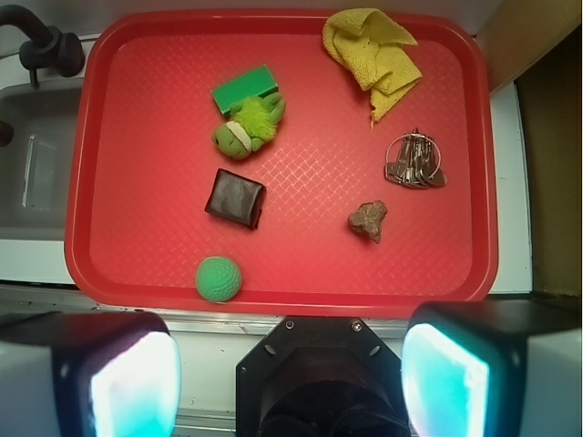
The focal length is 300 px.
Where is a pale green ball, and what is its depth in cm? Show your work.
Pixel: (219, 279)
Edges: (196, 279), (241, 279)
Size in pixels = 241 − 196 = 45 px
Actual size ≈ 4.0 cm
Depth = focal length × actual size / size in pixels = 300 × 4.0 / 45 = 26.7 cm
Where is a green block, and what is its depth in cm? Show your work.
Pixel: (244, 87)
Edges: (216, 102), (272, 76)
Size in pixels = √((272 − 216)² + (102 − 76)²) = 62 px
Actual size ≈ 6.0 cm
Depth = focal length × actual size / size in pixels = 300 × 6.0 / 62 = 29.0 cm
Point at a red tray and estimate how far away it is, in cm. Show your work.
Pixel: (146, 109)
Edges: (73, 158), (492, 168)
Size in pixels = √((492 − 73)² + (168 − 158)²) = 419 px
Actual size ≈ 41.5 cm
Depth = focal length × actual size / size in pixels = 300 × 41.5 / 419 = 29.7 cm
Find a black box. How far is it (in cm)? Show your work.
Pixel: (237, 198)
Edges: (229, 219), (245, 178)
Size in pixels = √((245 − 229)² + (219 − 178)²) = 44 px
Actual size ≈ 4.1 cm
Depth = focal length × actual size / size in pixels = 300 × 4.1 / 44 = 28.0 cm
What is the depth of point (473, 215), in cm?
28.9
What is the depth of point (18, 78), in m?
0.33
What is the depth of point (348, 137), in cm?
29.9
